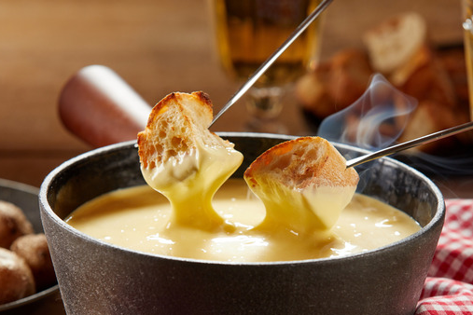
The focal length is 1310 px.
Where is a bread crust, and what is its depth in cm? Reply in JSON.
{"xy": [302, 165], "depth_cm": 65.1}
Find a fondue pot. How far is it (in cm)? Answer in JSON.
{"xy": [241, 300], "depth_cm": 59.3}
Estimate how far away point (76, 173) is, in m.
0.71
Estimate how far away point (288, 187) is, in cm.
64.9
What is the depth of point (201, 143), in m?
0.66
